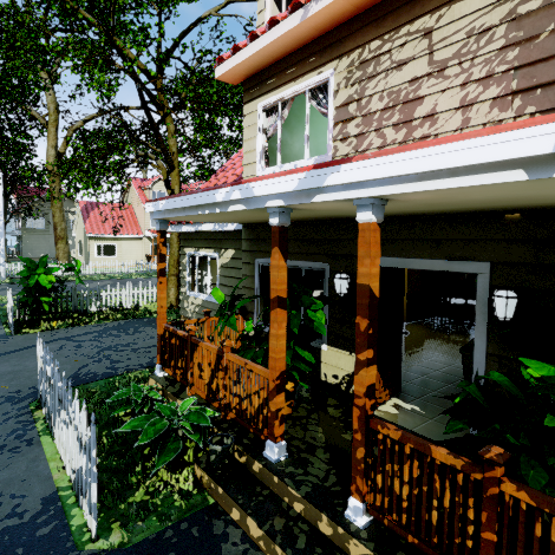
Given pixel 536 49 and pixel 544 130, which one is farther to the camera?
pixel 536 49

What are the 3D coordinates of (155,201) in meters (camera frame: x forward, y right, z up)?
(6.19, -2.02, 1.28)

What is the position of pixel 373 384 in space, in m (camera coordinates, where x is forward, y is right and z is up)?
(3.28, 0.82, -0.91)

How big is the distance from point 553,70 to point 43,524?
676 cm

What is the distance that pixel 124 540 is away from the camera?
147 inches

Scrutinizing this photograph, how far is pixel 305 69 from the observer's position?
6169 mm

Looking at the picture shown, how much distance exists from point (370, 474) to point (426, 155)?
2.63 metres

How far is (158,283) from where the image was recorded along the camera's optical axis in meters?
6.70

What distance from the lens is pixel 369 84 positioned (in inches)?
205

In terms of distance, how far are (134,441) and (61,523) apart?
5.05 ft

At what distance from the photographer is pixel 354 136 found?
547 centimetres

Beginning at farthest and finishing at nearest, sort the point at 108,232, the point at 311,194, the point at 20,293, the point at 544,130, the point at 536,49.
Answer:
the point at 108,232 → the point at 20,293 → the point at 536,49 → the point at 311,194 → the point at 544,130

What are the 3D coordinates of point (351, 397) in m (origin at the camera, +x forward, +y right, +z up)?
(5.76, 1.11, -1.79)

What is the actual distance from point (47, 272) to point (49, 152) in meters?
23.9

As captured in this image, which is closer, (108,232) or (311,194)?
(311,194)

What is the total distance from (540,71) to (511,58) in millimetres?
338

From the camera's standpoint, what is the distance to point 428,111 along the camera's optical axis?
15.0 feet

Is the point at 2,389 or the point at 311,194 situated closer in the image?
the point at 311,194

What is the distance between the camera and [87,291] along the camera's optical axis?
46.9 feet

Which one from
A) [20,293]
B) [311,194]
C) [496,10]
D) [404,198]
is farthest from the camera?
[20,293]

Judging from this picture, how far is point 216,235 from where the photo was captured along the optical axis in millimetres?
10455

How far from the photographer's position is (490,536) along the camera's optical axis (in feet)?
8.30

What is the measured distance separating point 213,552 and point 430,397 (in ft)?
13.1
